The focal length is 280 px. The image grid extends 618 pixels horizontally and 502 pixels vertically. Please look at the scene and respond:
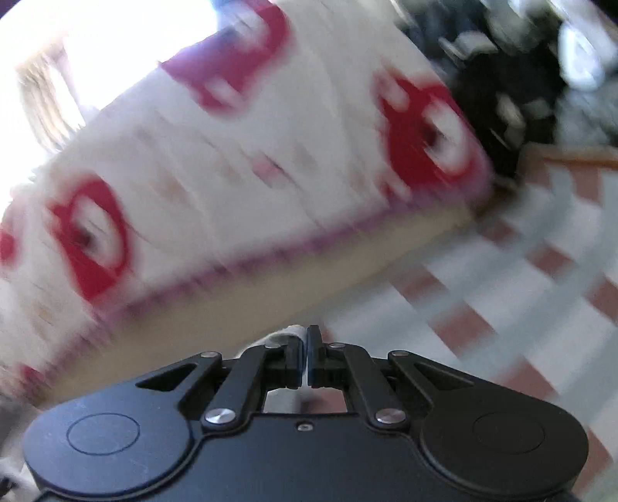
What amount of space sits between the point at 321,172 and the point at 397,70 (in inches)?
7.96

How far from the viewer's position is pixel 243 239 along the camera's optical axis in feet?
1.339

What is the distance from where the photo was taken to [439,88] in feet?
1.151

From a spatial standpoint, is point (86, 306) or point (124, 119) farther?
point (86, 306)

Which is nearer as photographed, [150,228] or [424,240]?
[150,228]

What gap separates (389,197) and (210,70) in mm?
325

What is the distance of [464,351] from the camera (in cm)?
32.1

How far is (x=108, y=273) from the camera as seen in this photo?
0.398 meters

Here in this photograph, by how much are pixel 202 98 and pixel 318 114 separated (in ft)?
0.537

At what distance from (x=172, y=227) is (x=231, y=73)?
238mm

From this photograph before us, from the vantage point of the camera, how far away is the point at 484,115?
15.49 inches

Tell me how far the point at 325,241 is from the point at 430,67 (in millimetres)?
334

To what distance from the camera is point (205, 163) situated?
35.9cm

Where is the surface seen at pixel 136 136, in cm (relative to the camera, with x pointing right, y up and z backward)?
(-24.3, 19.0, -33.7)

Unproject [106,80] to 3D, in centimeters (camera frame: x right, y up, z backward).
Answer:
(-32.1, 30.4, -31.2)

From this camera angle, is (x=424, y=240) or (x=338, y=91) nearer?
(x=338, y=91)

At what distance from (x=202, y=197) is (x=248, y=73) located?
0.617 ft

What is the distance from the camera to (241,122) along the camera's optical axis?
0.344m

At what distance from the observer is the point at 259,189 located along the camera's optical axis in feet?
1.252

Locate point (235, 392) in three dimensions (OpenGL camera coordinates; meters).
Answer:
(-0.016, -0.030, -0.064)

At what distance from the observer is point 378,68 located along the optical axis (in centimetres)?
33.5
